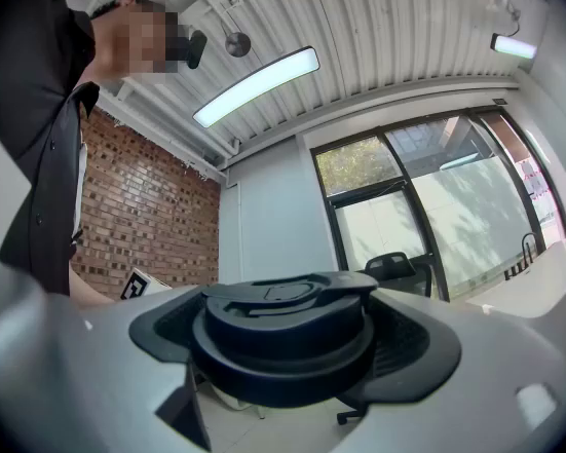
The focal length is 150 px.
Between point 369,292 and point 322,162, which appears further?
point 322,162

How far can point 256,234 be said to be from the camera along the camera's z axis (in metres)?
1.668

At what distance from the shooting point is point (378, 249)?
4.520ft

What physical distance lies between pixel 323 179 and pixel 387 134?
40.26 inches

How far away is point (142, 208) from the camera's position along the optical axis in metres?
1.118

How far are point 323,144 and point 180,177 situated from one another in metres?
1.804

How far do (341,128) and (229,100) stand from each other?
4.251 ft

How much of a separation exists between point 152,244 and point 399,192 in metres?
2.442

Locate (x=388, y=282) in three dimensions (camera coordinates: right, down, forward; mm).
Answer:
(685, 382, 878)

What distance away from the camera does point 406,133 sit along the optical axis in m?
1.391

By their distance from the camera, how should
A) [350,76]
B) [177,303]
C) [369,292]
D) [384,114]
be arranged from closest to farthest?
[177,303] → [369,292] → [350,76] → [384,114]

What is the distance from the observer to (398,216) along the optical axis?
4.414ft

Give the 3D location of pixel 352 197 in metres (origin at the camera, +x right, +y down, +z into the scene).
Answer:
(0.731, -0.294, 1.522)

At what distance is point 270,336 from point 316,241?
1.328 metres

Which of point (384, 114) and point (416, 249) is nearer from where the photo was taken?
point (416, 249)

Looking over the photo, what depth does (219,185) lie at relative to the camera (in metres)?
2.135

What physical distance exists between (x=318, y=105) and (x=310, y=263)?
1.812m

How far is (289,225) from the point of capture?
1514 mm

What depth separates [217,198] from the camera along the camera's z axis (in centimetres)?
204.9

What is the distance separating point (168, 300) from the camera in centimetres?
7.0

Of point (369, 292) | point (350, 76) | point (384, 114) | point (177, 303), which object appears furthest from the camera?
point (384, 114)

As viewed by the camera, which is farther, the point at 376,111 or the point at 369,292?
the point at 376,111

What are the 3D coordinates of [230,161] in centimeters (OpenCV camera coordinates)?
(-76.1, -92.2, 206.4)
